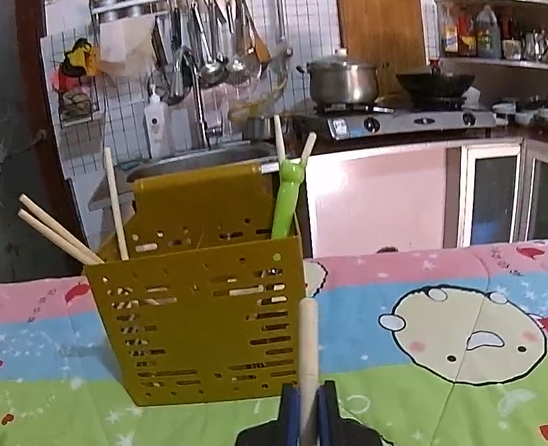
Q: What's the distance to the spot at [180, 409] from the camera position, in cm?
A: I'd say 29 cm.
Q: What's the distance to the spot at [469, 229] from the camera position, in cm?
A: I'd say 144 cm.
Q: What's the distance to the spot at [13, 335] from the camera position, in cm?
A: I'd say 42 cm.
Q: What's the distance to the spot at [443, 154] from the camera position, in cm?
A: I'd say 137 cm.
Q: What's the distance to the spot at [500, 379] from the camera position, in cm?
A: I'd say 26 cm.
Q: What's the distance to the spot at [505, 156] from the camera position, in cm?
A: I'd say 139 cm.
